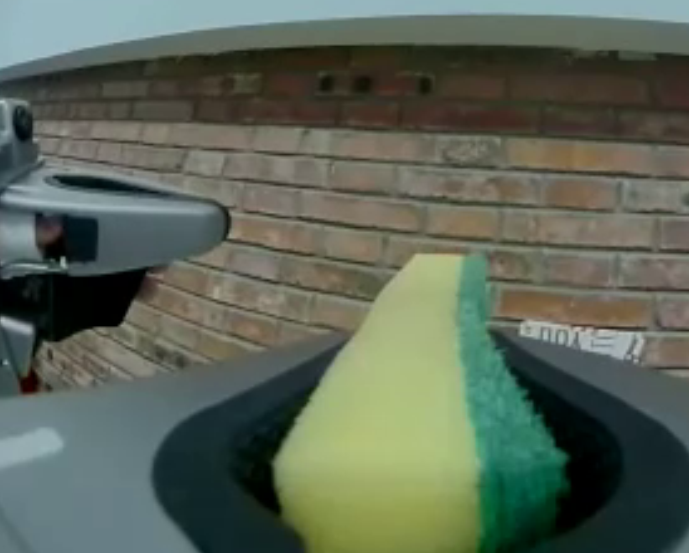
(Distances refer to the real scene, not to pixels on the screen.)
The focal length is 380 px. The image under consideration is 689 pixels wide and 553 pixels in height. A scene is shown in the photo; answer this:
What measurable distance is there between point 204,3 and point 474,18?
506mm

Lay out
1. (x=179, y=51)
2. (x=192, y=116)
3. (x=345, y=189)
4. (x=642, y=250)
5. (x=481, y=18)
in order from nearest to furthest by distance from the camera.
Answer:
(x=481, y=18), (x=642, y=250), (x=345, y=189), (x=179, y=51), (x=192, y=116)

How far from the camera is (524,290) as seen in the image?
538mm

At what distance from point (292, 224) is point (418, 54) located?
1.246 feet

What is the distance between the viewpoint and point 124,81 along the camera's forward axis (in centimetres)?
90.5

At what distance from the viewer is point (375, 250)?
24.84 inches

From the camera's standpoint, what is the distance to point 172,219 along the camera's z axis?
6.78 inches

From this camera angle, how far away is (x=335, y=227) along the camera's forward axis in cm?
65.9

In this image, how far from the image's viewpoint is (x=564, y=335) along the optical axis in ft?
1.541

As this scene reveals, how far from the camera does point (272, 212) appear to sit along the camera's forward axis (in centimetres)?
71.0

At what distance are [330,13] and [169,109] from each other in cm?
51.5

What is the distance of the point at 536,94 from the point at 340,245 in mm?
413

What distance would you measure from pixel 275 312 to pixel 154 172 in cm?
44.3

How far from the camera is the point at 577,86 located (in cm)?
46.5

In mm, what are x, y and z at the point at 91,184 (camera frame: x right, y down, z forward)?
(-142, -42, 199)

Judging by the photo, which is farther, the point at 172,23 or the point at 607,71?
the point at 172,23

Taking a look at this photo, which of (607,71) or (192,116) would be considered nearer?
(607,71)

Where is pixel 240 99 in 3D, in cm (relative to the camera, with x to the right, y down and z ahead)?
(-22.9, -34.9, 73.4)

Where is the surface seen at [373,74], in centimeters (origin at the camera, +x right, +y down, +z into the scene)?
(4.0, -35.3, 60.8)

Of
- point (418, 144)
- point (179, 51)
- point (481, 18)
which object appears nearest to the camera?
point (481, 18)

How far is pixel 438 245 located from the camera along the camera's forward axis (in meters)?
0.587

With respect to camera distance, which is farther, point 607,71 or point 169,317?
point 169,317

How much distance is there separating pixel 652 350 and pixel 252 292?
67.4 cm
